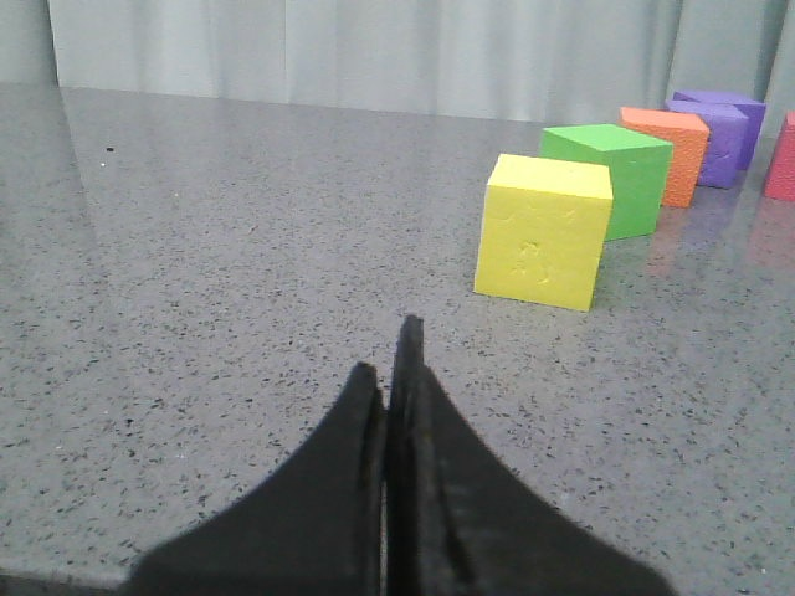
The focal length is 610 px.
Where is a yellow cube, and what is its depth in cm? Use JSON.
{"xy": [548, 207], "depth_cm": 29.5}
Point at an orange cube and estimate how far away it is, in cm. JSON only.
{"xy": [686, 130], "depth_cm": 44.1}
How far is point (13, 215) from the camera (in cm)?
39.1
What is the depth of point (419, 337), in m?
0.130
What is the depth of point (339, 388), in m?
0.245
